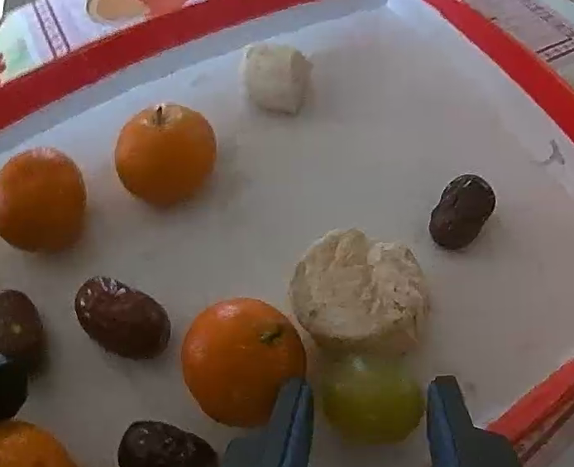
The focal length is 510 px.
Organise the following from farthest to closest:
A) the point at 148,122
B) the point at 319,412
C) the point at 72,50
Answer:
the point at 72,50
the point at 148,122
the point at 319,412

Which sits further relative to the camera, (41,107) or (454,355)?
(41,107)

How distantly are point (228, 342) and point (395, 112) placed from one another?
12.3cm

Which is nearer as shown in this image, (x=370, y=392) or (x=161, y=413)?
(x=370, y=392)

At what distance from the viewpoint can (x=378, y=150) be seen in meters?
0.190

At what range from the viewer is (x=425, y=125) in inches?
7.75

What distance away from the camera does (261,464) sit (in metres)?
0.085

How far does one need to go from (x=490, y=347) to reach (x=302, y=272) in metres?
0.064

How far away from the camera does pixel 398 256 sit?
0.136m

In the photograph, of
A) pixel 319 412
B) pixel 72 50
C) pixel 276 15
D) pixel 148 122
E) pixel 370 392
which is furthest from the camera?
pixel 276 15

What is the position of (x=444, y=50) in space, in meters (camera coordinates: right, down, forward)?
(0.072, -0.087, 0.221)

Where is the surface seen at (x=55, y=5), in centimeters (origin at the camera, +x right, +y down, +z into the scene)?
(-13.8, -13.1, 25.3)

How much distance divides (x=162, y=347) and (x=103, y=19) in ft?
0.623

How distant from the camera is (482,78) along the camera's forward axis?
207 mm

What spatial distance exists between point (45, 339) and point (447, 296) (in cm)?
13.2

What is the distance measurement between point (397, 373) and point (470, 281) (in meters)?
0.054

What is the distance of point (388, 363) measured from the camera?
122 mm

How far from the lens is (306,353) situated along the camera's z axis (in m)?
0.142

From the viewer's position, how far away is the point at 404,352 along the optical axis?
132 millimetres

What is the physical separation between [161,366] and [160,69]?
135mm

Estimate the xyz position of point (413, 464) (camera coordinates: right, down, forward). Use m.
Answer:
(0.034, 0.064, 0.128)

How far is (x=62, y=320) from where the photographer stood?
0.156 metres

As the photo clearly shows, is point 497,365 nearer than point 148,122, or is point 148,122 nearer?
point 497,365
